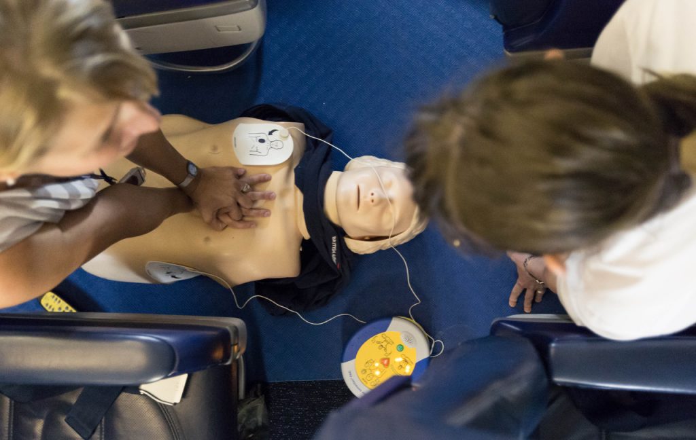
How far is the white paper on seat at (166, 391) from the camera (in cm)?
106.9
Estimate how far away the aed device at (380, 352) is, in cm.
145.1
